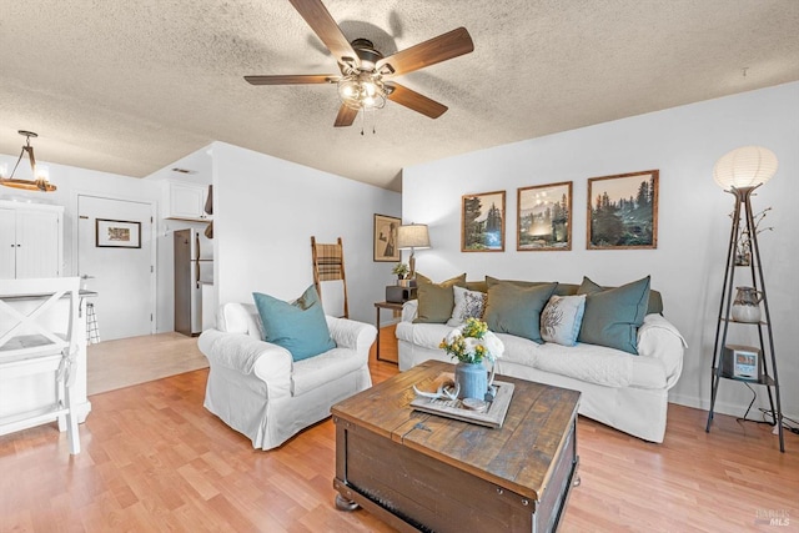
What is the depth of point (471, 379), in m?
1.485
